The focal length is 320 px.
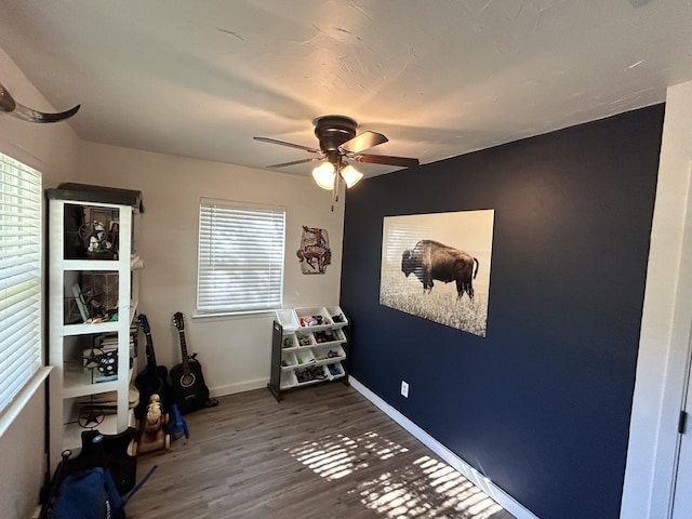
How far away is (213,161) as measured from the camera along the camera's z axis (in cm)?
309

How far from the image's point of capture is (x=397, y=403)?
10.1 ft

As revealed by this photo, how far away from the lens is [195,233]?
308 cm

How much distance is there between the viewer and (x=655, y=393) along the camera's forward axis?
4.81ft

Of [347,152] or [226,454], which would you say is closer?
[347,152]

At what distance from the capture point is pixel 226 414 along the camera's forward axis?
9.87 feet

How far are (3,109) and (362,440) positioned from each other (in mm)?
2955

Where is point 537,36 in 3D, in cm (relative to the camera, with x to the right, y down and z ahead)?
(64, -75, 108)

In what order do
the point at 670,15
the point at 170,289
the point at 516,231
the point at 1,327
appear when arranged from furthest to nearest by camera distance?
the point at 170,289 > the point at 516,231 > the point at 1,327 > the point at 670,15

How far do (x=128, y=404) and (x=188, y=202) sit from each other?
174cm

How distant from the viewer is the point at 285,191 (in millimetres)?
3498

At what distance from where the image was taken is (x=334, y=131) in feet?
6.08

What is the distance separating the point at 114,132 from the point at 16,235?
1.15 m

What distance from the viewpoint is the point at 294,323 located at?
11.5 feet

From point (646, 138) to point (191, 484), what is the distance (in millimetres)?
3281

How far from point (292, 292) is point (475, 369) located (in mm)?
2061

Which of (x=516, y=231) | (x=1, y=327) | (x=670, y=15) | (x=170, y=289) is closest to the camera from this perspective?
(x=670, y=15)

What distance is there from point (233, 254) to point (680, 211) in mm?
3222

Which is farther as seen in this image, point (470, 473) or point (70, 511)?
point (470, 473)

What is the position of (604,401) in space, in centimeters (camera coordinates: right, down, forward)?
(134, 73, 166)

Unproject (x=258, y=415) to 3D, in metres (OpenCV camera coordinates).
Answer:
(-0.82, 1.46, 3.02)

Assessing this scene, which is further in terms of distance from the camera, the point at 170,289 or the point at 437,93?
the point at 170,289

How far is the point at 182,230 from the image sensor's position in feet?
9.91
